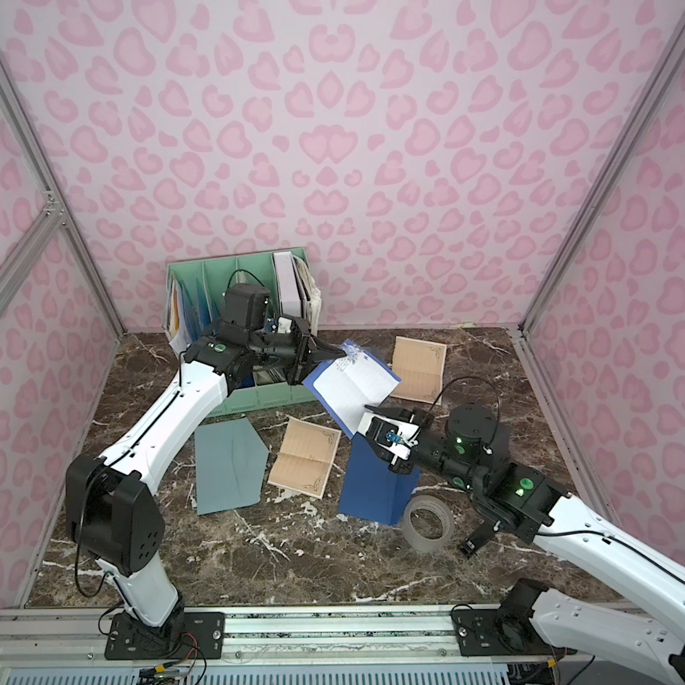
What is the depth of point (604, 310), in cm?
97.3
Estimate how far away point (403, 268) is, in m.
1.13
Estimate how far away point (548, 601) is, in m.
0.65
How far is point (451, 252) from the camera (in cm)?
109.0
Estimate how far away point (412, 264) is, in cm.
112.0
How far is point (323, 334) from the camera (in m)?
1.23
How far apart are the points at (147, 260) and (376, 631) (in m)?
0.97
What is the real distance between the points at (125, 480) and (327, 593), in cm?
51.3
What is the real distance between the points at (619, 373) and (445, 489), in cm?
46.4
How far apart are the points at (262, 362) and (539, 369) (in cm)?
88.6
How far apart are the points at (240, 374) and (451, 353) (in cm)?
76.4
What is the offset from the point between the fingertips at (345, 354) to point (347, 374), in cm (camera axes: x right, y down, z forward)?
0.2, 3.4, -1.7
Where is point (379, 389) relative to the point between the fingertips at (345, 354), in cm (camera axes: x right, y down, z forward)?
6.0, 6.0, 0.0
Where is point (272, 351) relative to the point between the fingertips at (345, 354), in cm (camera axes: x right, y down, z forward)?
-12.2, -0.4, -7.0
